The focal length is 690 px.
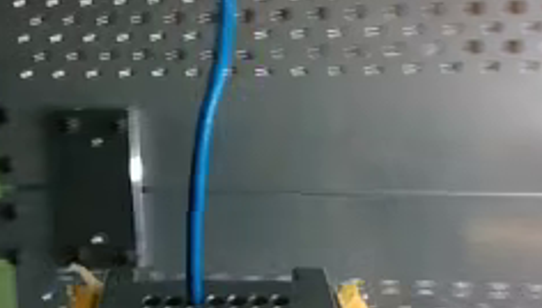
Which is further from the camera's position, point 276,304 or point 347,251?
point 347,251

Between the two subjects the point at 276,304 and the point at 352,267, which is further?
the point at 352,267

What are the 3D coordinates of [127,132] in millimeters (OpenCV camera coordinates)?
(-84, -13, 401)

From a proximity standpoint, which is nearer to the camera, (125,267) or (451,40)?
(451,40)

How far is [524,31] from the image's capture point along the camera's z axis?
1.264 ft

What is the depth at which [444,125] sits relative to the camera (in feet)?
1.294

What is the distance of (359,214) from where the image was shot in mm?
404

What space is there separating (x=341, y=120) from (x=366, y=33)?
0.049 metres

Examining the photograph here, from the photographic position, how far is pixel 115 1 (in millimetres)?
395

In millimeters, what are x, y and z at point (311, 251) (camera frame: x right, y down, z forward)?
(24, 58, 409)

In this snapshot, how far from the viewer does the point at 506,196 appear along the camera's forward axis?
397mm

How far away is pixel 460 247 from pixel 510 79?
95 mm

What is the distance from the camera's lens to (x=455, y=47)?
0.388m

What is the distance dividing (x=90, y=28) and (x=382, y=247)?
0.210 metres

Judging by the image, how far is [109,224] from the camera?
1.346 feet

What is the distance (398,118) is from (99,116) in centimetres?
17.0

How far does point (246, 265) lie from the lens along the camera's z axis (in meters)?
0.412

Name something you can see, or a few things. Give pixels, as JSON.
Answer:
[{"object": "cable", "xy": [207, 148]}]
